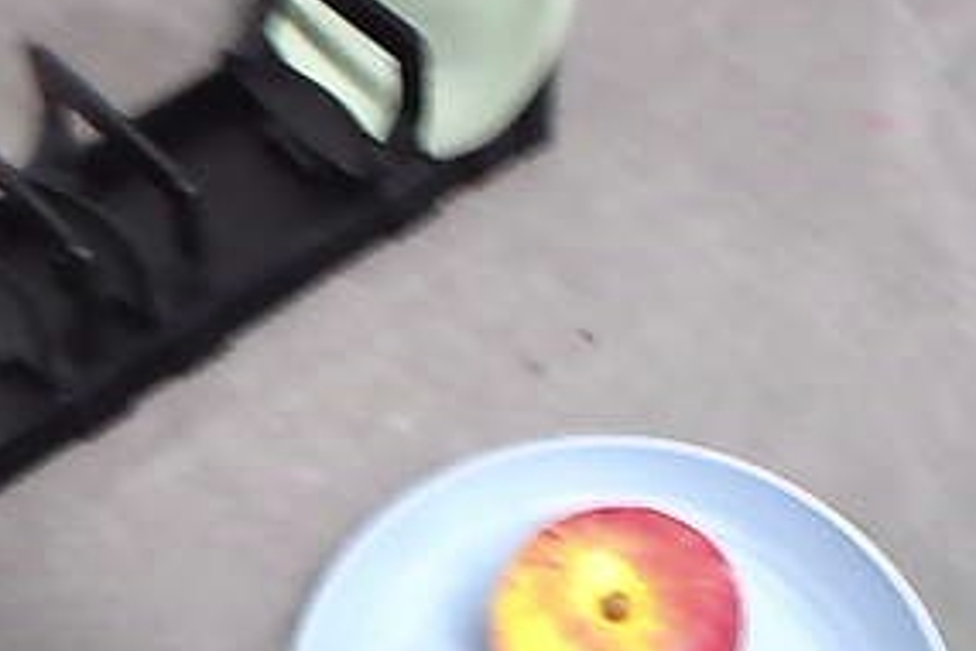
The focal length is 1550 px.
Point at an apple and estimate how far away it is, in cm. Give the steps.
Location: (618, 615)
Edge pixels: (491, 635), (741, 635)
Apparent size = 741 - 491 = 250 px
Actual size ~ 7.3 cm
Distance = focal length * actual size / apparent size = 1550 * 7.3 / 250 = 45.3 cm
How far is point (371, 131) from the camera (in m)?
0.621
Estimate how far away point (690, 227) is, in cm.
59.7
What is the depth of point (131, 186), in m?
0.614
